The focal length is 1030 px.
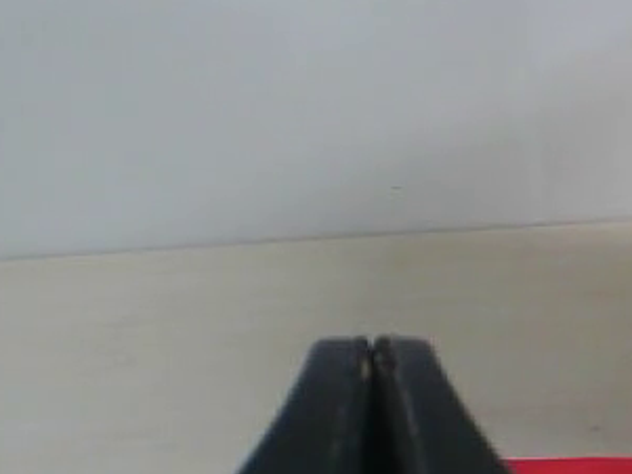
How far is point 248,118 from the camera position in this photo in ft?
2.25

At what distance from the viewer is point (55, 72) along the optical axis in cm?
68.6

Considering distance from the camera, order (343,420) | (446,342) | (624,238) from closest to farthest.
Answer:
(343,420), (446,342), (624,238)

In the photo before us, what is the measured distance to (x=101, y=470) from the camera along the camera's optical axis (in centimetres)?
51.1

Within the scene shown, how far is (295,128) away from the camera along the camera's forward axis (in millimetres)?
688

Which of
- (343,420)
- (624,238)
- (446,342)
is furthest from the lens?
(624,238)

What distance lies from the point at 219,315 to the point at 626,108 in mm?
291

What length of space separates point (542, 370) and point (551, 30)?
0.739 feet

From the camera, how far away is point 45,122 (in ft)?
2.30

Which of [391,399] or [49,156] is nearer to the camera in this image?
[391,399]

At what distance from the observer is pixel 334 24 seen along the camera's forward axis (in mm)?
653

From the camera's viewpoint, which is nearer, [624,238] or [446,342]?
[446,342]

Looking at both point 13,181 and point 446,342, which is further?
point 13,181

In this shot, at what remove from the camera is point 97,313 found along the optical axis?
65.7 centimetres

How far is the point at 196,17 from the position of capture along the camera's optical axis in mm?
661

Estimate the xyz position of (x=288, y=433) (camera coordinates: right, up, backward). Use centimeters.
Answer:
(-0.2, -1.7, -9.5)

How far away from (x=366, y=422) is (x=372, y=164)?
1.969ft

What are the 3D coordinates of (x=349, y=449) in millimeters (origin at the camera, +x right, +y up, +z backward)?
(3, -18, -92)

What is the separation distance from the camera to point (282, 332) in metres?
0.61

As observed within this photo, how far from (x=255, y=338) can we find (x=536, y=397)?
0.561 feet

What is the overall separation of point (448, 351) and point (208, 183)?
246mm

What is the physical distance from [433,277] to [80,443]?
9.27 inches

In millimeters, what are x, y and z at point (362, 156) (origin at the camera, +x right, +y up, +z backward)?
(31, 54, -692)
